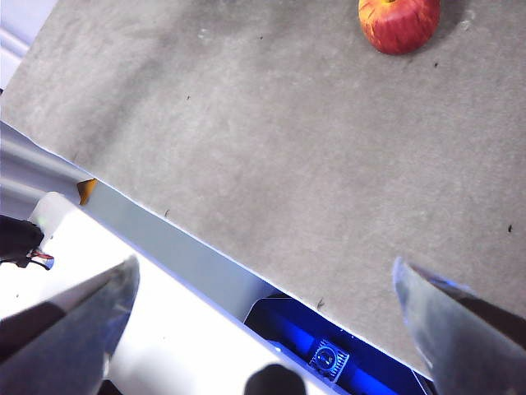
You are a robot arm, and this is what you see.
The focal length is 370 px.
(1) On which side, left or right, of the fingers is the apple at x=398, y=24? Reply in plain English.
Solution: To grasp the apple at x=398, y=24, the jaws have to slide right.
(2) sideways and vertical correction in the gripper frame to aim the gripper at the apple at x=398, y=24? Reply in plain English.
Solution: The sideways and vertical offset from the gripper's axis to the apple at x=398, y=24 is 4.4 inches right and 3.7 inches up.
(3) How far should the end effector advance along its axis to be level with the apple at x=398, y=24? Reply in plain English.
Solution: Along the tool axis, the apple at x=398, y=24 sits beyond the tool tip by 9.4 inches.
